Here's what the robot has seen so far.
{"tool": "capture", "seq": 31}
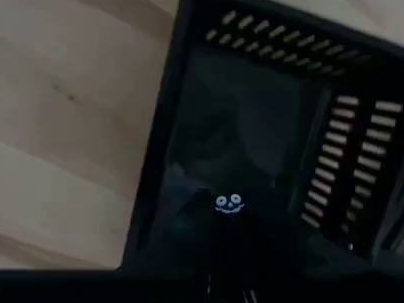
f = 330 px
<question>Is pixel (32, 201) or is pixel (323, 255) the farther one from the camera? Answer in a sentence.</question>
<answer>When pixel (32, 201) and pixel (323, 255) are compared by camera distance, the farther is pixel (32, 201).</answer>
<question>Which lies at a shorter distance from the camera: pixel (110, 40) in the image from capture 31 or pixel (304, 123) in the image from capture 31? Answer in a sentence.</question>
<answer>Between pixel (304, 123) in the image from capture 31 and pixel (110, 40) in the image from capture 31, the nearer to the camera turns out to be pixel (110, 40) in the image from capture 31.</answer>
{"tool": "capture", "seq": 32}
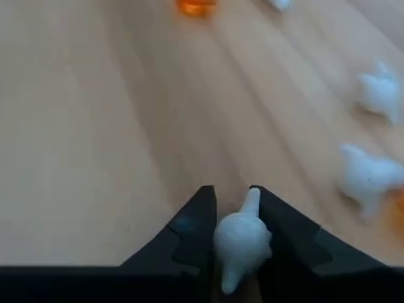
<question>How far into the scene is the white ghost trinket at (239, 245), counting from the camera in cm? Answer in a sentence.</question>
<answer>The range from the camera to the white ghost trinket at (239, 245) is 7.9 cm.</answer>
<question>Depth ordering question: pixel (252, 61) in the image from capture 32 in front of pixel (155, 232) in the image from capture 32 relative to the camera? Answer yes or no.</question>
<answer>no</answer>
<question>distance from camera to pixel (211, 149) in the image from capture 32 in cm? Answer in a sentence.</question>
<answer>The camera depth at pixel (211, 149) in the image from capture 32 is 12.7 cm.</answer>
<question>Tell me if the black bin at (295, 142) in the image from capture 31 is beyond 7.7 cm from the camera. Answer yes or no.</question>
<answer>yes</answer>
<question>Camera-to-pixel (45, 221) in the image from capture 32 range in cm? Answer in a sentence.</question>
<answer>The z-distance from the camera to pixel (45, 221) in the image from capture 32 is 10.5 cm.</answer>
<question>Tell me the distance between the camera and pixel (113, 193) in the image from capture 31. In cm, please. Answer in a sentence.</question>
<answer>The depth of pixel (113, 193) in the image from capture 31 is 17.3 cm.</answer>
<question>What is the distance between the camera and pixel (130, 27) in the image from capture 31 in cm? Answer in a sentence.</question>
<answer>Pixel (130, 27) in the image from capture 31 has a depth from the camera of 15.5 cm.</answer>
